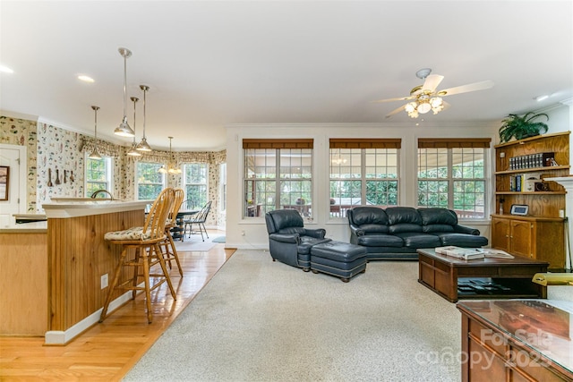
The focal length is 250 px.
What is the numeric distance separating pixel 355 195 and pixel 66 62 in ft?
16.5

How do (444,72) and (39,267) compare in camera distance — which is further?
(444,72)

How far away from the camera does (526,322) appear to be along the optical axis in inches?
47.4

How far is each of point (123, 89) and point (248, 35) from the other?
7.63 ft

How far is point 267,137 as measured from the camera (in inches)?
210

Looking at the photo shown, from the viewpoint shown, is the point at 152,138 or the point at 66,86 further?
the point at 152,138

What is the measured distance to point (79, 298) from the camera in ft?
6.77

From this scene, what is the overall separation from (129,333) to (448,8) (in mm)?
3709

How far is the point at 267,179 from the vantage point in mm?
5473

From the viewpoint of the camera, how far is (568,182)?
12.3 ft

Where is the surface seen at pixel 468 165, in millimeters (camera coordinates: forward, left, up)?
(5336, -3936, 542)

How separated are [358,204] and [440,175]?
187cm

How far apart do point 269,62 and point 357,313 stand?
9.19 ft

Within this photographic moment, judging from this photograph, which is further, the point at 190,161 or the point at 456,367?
the point at 190,161

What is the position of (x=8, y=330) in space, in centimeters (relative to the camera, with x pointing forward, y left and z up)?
(203, 228, -115)

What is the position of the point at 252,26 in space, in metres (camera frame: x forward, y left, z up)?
(2.14, 0.30, 1.43)

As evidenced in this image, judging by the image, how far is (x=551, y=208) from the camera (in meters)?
4.20

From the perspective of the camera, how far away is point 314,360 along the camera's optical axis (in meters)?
1.74

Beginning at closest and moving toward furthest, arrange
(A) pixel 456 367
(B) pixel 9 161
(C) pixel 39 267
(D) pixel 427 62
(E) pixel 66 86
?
(A) pixel 456 367 → (C) pixel 39 267 → (D) pixel 427 62 → (E) pixel 66 86 → (B) pixel 9 161

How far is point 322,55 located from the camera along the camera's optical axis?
103 inches

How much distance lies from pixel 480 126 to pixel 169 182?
8331 millimetres

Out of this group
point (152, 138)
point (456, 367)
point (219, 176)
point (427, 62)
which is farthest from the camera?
point (219, 176)

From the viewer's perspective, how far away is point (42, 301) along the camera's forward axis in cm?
201
